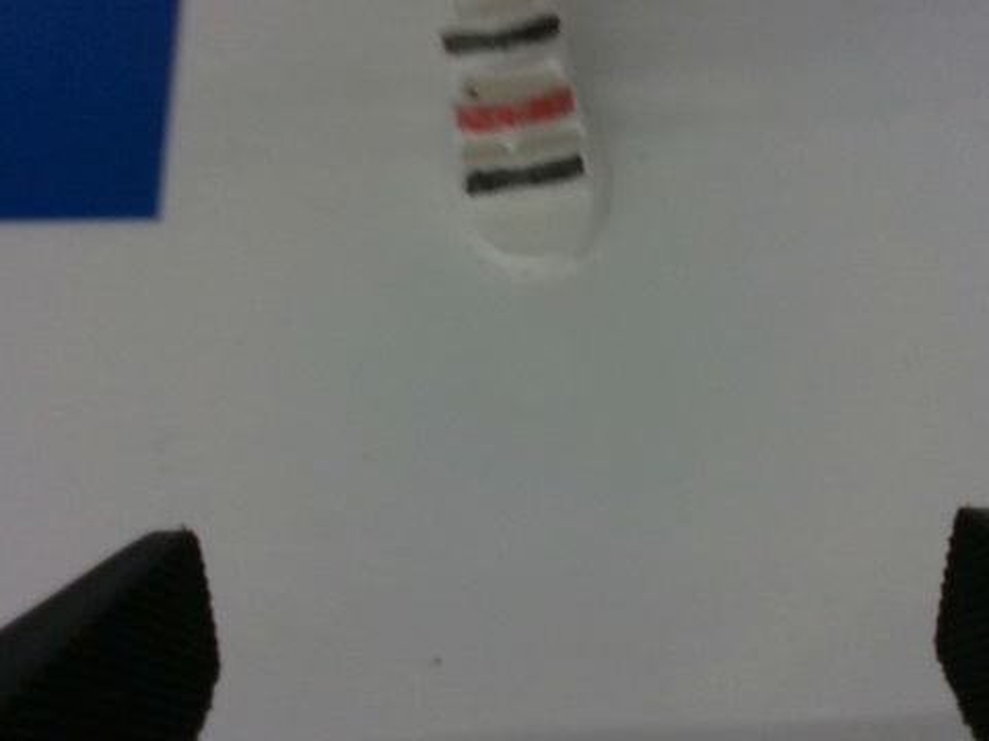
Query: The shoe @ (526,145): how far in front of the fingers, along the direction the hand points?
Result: 8.4 in
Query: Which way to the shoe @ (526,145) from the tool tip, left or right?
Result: left
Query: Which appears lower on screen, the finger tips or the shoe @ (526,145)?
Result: the finger tips
